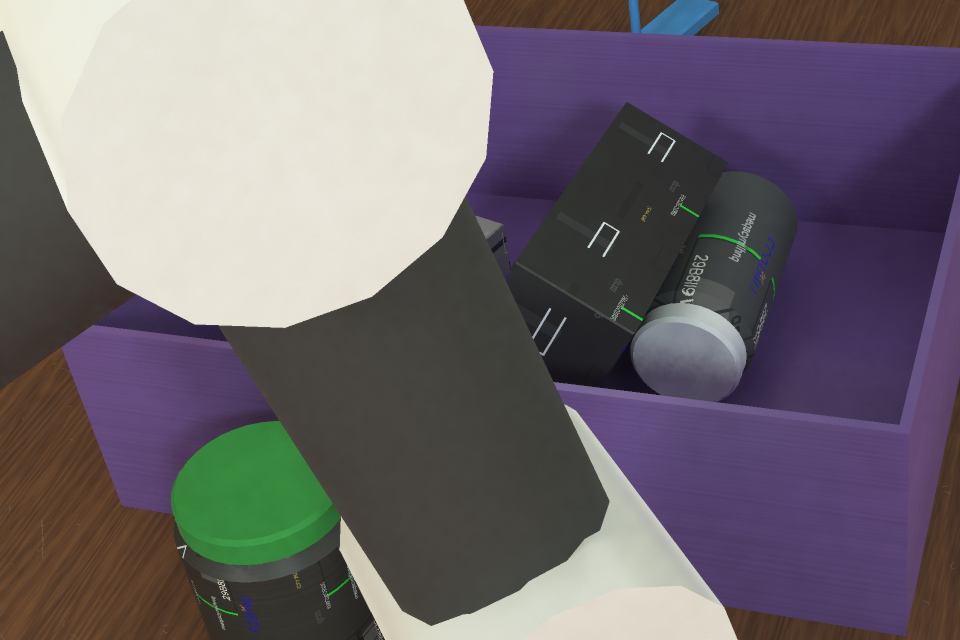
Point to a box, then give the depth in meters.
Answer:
(610, 244), 0.791 meters

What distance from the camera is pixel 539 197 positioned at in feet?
3.40

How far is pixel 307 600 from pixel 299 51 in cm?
39.7

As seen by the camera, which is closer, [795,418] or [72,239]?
[72,239]

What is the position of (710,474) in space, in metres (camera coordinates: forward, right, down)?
(0.714, 0.098, 0.066)

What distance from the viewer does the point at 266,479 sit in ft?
2.38

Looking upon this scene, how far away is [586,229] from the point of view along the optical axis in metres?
0.79

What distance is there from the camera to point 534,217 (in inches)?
40.25

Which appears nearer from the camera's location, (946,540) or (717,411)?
(717,411)

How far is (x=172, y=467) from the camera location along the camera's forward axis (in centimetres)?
84.0

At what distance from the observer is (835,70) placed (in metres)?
0.91

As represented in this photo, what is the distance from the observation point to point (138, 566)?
838 millimetres

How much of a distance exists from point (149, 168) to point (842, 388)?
1.847 feet

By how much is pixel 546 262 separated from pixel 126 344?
0.20 metres

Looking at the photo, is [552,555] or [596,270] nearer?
[552,555]

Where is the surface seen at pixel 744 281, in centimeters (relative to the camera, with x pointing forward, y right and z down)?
(85.7, 13.5, -2.0)

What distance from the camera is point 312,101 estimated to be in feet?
1.23

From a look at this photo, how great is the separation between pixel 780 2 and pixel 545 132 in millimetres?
281
